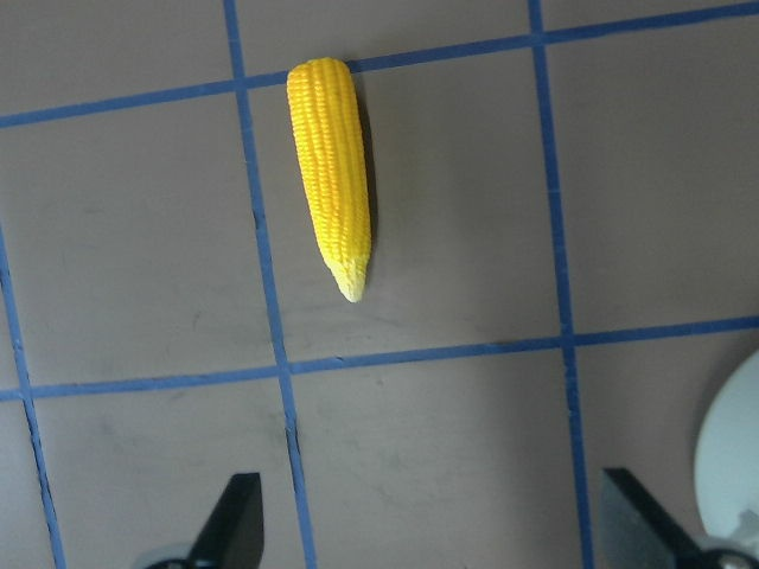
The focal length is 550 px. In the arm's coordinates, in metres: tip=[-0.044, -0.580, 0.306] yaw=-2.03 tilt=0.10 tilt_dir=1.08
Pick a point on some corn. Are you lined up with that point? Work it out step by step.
Corn: at (320, 85)
Spot straight below the gripper: (433, 318)
Gap right in the image ≈ -0.081 m
Gap up in the image ≈ 0.178 m
Image right, in the arm's axes = (cos(yaw), sin(yaw)) = (cos(-2.03), sin(-2.03)) = (-0.443, -0.896)
Image up, in the arm's axes = (-sin(yaw), cos(yaw)) = (0.896, -0.443)
Move = gap right × image right + gap up × image up = -0.081 × (-0.443, -0.896) + 0.178 × (0.896, -0.443) = (0.195, -0.006) m
New position = tip + move = (-0.044, -0.580) + (0.195, -0.006) = (0.151, -0.586) m
Distance to move = √(0.195² + (-0.006)²) = 0.195 m
Lined up (within 0.02 m)? 0.195 ≥ 0.02, so no
